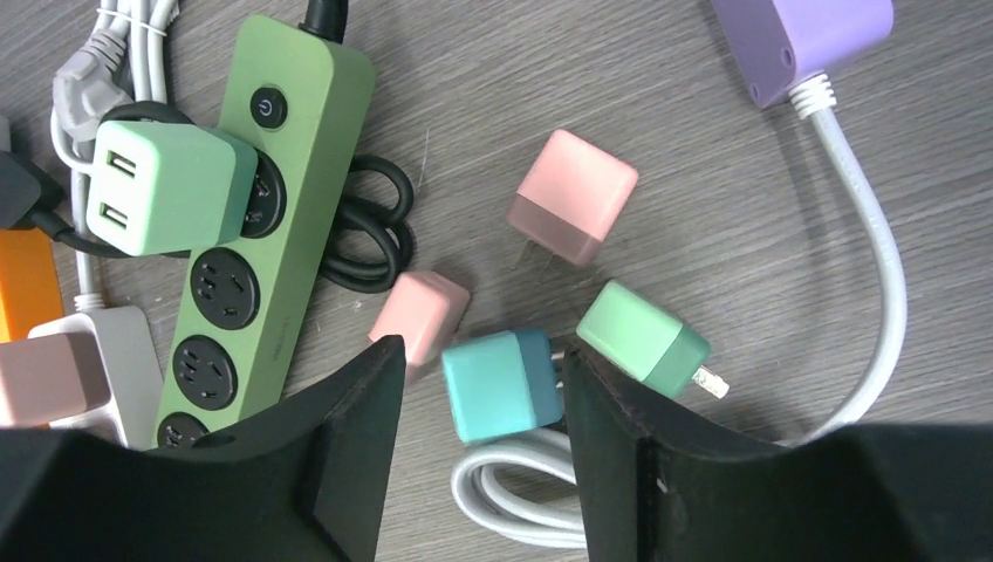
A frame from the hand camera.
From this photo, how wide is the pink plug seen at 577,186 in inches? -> 1.5 in
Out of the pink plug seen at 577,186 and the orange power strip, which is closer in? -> the pink plug
